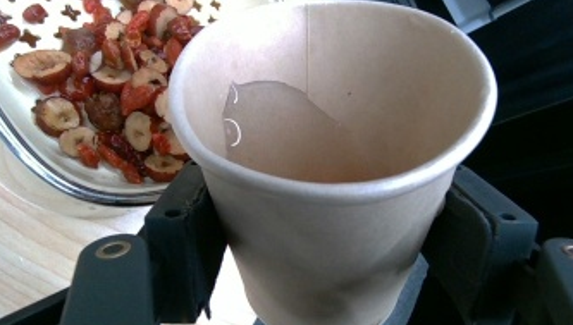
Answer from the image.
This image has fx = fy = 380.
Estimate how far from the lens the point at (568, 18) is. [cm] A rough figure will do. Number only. 159
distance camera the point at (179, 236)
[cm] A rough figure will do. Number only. 7
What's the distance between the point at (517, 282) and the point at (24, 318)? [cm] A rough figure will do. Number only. 9
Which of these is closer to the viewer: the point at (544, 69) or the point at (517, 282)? point at (517, 282)
